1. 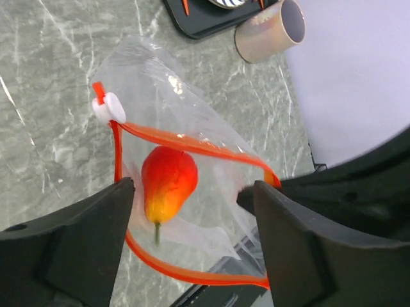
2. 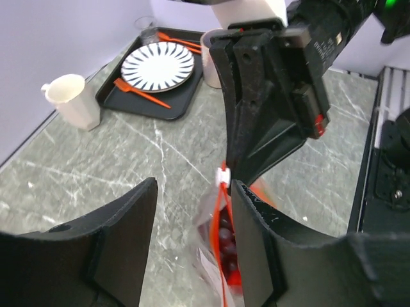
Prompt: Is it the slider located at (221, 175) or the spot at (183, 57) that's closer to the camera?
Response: slider located at (221, 175)

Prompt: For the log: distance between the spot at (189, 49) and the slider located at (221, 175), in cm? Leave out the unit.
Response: 60.9

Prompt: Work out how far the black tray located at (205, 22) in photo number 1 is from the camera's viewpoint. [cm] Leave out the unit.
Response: 47.4

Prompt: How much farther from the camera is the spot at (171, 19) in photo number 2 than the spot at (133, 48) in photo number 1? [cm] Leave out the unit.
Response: 43.6

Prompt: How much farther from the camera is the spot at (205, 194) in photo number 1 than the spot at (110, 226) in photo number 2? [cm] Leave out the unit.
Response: 37.9

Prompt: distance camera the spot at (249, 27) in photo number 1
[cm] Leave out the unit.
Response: 49.6

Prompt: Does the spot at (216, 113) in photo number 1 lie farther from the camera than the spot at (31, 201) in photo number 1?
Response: yes

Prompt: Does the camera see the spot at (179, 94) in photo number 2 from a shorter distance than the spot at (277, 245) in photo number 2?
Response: no

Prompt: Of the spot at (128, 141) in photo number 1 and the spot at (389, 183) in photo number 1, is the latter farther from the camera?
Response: no

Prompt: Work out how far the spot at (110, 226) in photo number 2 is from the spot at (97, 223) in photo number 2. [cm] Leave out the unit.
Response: 0.6

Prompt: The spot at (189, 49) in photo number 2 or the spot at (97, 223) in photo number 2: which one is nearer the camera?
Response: spot at (97, 223) in photo number 2

